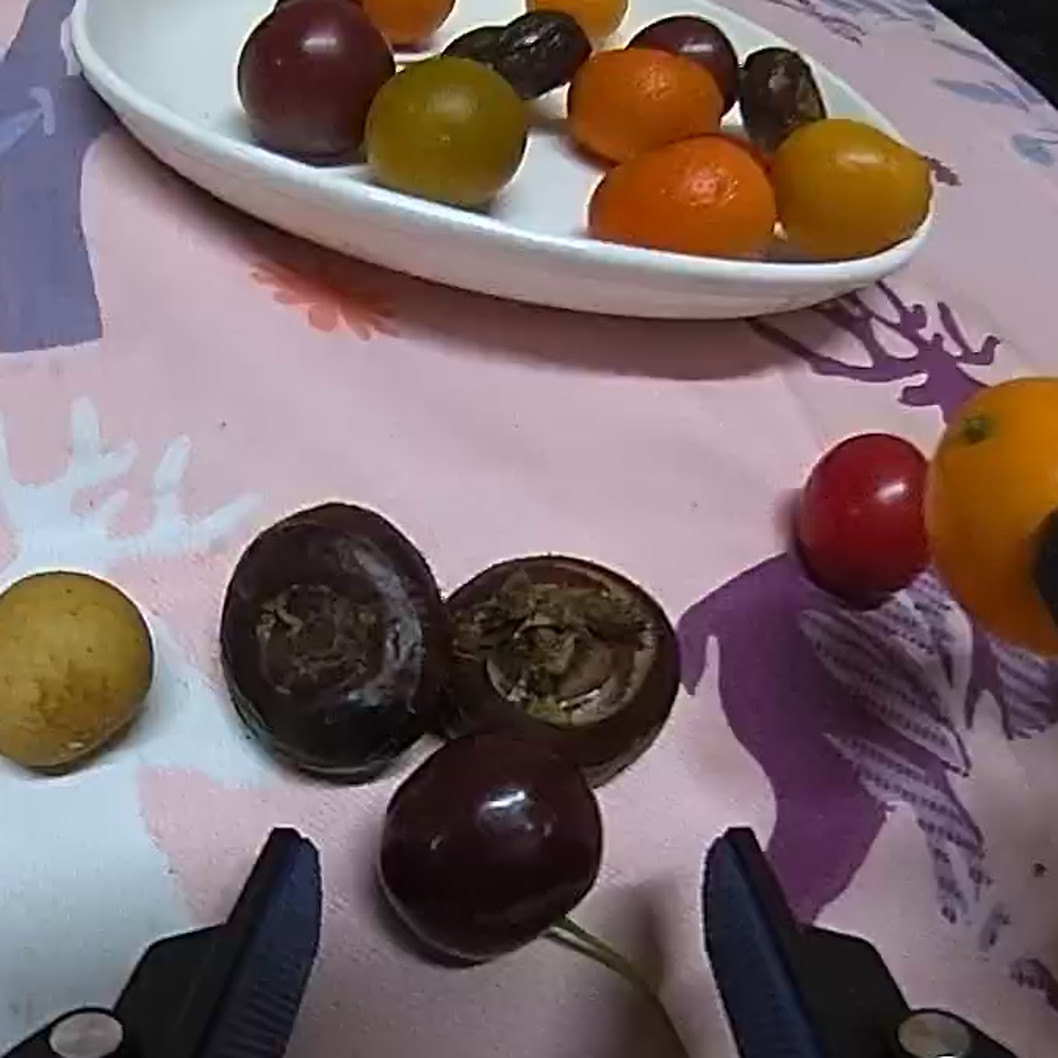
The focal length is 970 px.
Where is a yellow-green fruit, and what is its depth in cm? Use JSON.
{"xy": [58, 664], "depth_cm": 11.5}
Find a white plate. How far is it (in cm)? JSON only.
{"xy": [163, 21], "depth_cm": 23.6}
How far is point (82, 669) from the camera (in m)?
0.12
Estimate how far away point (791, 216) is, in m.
0.21
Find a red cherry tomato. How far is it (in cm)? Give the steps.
Location: (858, 523)
Opposite edges: (860, 435), (863, 606)
Apparent size = sqrt((863 - 860)^2 + (606 - 435)^2) = 171 px
Actual size ≈ 3.3 cm
Depth = focal length * actual size / apparent size = 970 * 3.3 / 171 = 18.7 cm
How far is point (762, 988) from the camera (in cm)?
9.0
